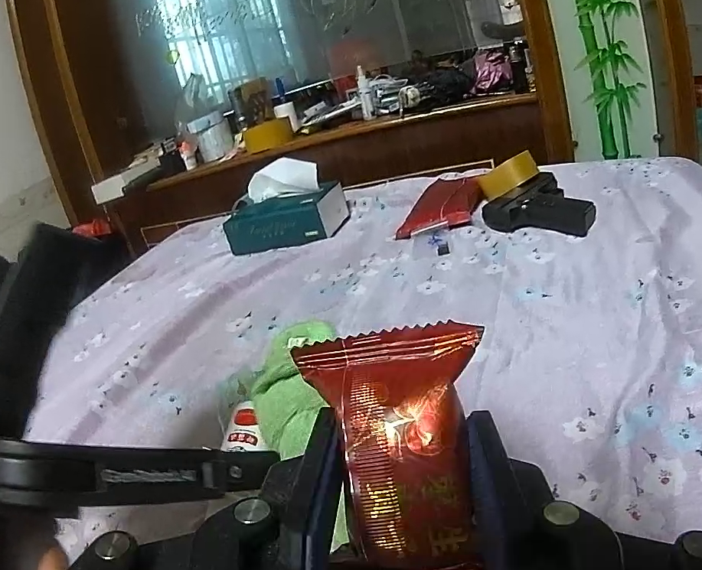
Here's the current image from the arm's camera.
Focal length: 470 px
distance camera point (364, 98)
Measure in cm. Approximately 86.4 cm
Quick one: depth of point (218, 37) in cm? Approximately 106.9 cm
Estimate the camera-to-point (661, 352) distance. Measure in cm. Approximately 22.9 cm
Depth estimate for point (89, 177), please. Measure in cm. Approximately 141.4 cm
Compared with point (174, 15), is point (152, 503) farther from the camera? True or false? False
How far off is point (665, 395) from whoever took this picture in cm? Approximately 20.0 cm
